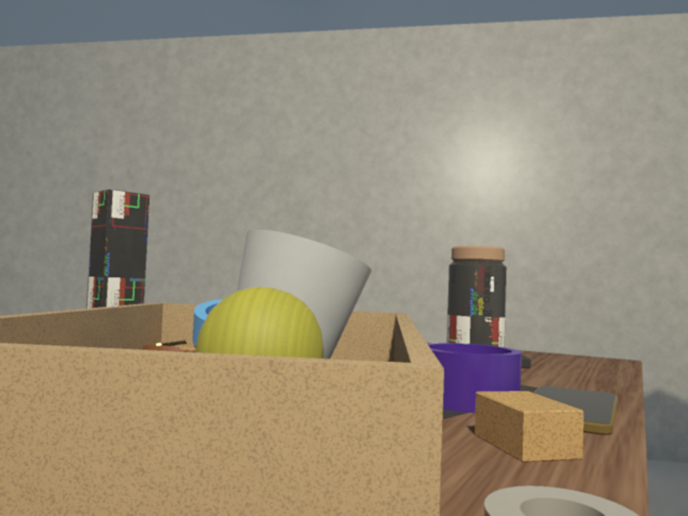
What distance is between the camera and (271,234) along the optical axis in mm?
331

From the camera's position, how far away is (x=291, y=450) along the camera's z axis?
8.14 inches

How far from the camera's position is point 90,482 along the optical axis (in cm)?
21.2

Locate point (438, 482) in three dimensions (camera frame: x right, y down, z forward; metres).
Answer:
(0.033, 0.079, 0.203)

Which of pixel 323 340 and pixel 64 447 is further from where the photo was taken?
pixel 323 340

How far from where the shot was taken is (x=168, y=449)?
210 millimetres

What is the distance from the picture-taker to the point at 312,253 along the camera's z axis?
32.5 cm

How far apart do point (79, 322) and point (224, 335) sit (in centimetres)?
22.9

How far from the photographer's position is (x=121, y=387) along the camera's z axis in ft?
0.70

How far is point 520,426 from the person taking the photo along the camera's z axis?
1.150ft

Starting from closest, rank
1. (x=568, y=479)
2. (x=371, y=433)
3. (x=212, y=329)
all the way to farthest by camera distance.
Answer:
(x=371, y=433) < (x=212, y=329) < (x=568, y=479)

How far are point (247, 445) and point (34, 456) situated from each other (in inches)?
3.16

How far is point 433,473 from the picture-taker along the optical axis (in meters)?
0.20

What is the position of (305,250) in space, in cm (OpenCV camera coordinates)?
(-2.2, -0.4, 32.5)

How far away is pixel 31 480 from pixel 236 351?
0.09m

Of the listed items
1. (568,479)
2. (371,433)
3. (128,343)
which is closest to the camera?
(371,433)

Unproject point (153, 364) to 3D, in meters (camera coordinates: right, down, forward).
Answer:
(-0.070, 0.039, 0.212)

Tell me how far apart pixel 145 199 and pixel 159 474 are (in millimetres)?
430

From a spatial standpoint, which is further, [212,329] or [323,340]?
[323,340]

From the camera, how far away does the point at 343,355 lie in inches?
22.62

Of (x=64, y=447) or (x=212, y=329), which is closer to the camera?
(x=64, y=447)

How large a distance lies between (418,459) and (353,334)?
372 mm

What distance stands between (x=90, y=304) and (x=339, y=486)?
455 mm
